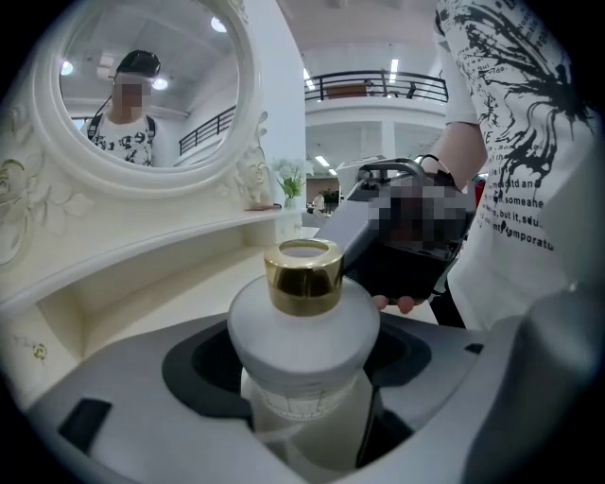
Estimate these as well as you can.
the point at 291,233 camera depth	39.8 centimeters
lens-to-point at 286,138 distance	58.2 centimeters
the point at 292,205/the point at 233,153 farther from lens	the point at 292,205
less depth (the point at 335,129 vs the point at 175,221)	the point at 175,221
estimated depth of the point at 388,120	179.1 centimeters
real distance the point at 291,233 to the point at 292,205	20.3 centimeters
